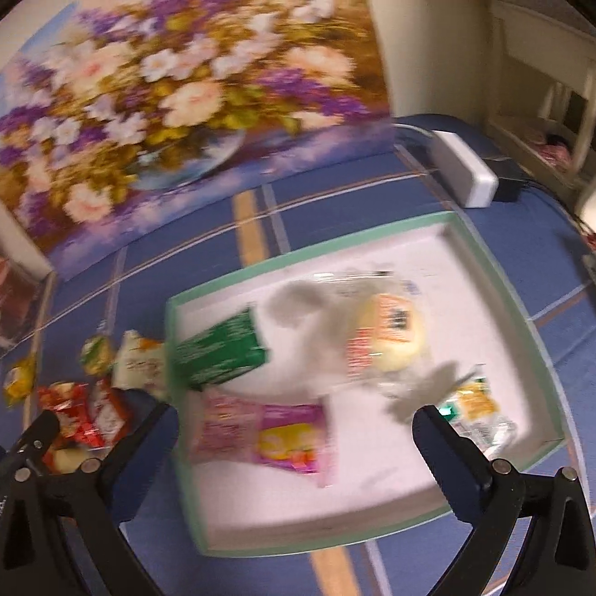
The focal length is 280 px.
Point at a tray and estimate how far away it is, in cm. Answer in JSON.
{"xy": [241, 510], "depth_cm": 18.6}
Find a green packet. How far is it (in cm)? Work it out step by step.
Position in the image: (228, 350)
Opposite edges: (208, 328), (234, 377)
Apparent span = sqrt((234 - 208)**2 + (377 - 328)**2) = 55 px
Real span ~ 4.6 cm
Distance = focal length * real span / apparent span = 280 * 4.6 / 55 = 23.4 cm
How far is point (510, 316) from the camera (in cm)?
18.7
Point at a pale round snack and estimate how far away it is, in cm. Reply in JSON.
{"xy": [391, 355], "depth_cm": 17.8}
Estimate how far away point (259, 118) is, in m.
0.273
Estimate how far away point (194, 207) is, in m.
0.352
